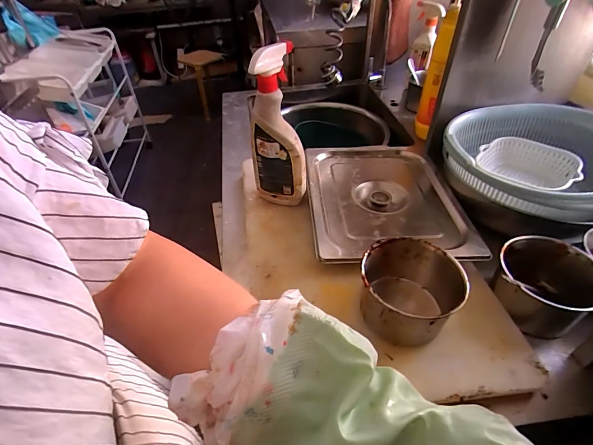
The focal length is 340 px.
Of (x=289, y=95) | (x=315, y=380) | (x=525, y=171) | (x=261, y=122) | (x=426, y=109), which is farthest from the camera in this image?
(x=289, y=95)

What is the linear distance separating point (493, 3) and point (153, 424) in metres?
0.780

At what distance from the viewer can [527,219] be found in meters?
0.575

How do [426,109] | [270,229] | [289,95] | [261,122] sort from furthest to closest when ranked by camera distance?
[289,95]
[426,109]
[270,229]
[261,122]

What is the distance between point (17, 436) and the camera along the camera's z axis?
0.397 feet

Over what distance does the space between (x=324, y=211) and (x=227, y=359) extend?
433 mm

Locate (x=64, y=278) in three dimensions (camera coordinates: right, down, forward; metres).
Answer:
(-0.100, 0.024, 0.142)

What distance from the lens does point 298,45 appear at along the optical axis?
3.729ft

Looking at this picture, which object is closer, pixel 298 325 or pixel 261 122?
pixel 298 325

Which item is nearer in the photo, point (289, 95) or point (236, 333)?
point (236, 333)

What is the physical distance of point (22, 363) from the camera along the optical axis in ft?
0.405

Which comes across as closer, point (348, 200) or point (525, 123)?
point (348, 200)

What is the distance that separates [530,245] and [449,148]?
0.220 meters

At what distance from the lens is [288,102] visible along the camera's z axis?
1.183 meters

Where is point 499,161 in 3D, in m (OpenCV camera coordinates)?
(0.406, -0.124, 0.706)

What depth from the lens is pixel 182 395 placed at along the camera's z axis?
19.3 cm

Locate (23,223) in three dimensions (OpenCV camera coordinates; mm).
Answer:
(-108, 0, 130)

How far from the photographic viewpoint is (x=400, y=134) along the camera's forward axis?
3.588ft

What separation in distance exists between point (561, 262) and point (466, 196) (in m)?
0.181

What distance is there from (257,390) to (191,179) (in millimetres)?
2174

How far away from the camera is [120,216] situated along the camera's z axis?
0.203 meters

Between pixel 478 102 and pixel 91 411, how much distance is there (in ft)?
2.689

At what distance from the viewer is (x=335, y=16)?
2.954 feet
